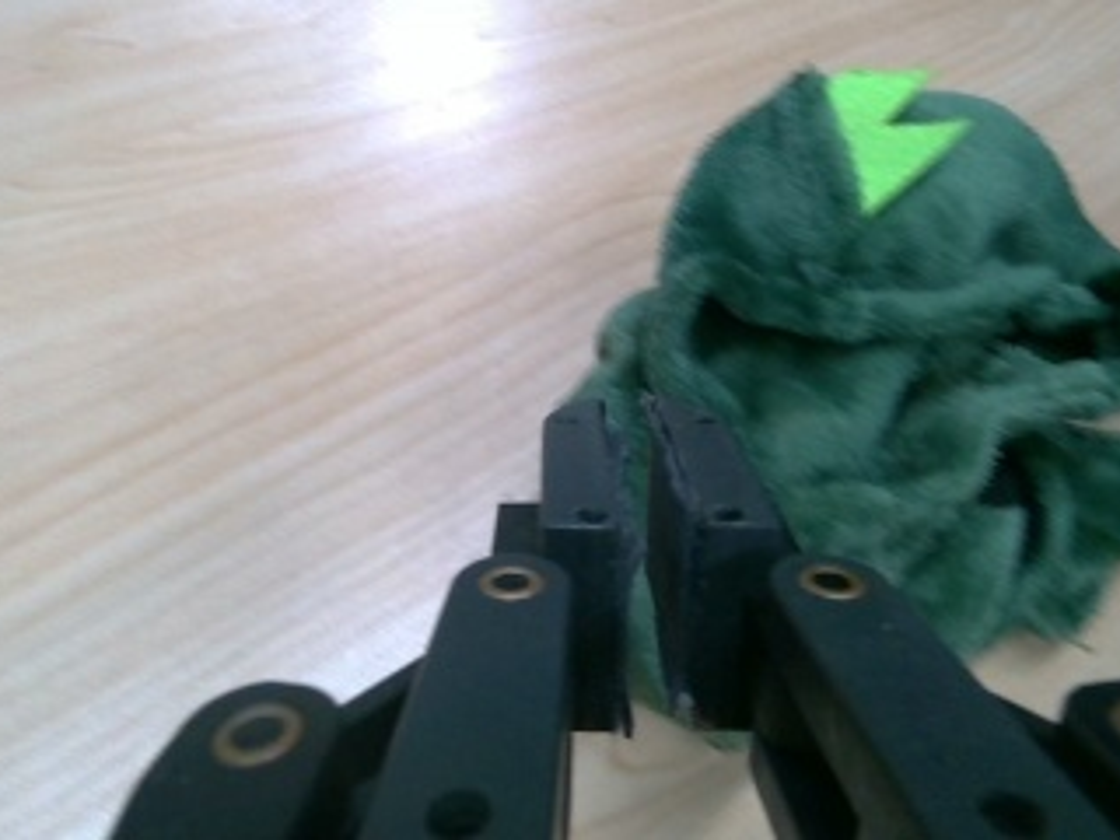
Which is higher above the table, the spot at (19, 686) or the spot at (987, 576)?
spot at (987, 576)

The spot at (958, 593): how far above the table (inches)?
1.3

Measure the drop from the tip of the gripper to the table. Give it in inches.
3.2

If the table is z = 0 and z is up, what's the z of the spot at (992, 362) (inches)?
2.4

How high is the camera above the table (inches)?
7.2

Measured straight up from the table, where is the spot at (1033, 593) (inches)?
1.0

